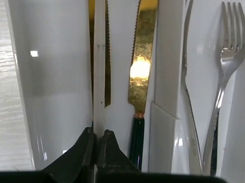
Straight-line range from the fingertips to the thin pale strip at (98, 56): 0.059 m.
